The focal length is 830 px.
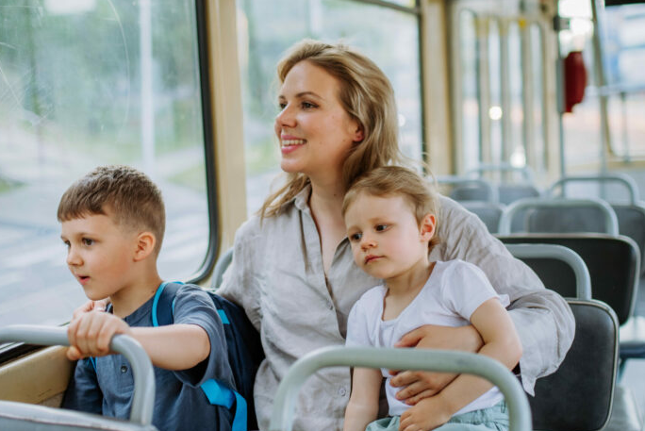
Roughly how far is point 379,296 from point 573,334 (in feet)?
1.36

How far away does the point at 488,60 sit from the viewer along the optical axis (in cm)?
657

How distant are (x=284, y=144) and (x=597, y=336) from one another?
842 millimetres

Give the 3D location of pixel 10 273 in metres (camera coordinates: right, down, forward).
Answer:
(-0.83, 0.15, 2.24)

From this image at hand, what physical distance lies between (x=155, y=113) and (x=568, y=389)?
5.44 ft

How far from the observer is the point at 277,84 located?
2063mm

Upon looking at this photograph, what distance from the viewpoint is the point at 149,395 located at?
4.17 feet

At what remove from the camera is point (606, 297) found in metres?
2.89

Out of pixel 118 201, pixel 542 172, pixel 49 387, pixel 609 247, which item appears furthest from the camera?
pixel 542 172

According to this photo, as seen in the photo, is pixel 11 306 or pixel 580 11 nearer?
pixel 11 306

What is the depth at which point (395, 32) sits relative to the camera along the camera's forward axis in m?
5.43

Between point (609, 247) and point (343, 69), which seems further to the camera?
point (609, 247)

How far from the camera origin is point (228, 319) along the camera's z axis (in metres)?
1.91

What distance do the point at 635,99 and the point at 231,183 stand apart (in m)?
5.31

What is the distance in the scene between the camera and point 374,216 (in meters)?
1.59

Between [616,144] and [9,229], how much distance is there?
6.32 m

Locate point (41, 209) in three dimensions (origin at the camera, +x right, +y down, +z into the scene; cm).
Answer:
(-79, -2, 235)

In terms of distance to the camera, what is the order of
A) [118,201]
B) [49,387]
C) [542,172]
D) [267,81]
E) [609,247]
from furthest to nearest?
[542,172]
[267,81]
[609,247]
[49,387]
[118,201]

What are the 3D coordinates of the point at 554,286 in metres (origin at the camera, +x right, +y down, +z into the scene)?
(0.78, 0.24, 2.74)

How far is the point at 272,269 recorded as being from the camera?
191cm

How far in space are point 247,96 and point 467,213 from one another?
182cm

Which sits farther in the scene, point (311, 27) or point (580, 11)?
point (580, 11)

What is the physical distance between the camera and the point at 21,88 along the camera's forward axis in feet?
7.36
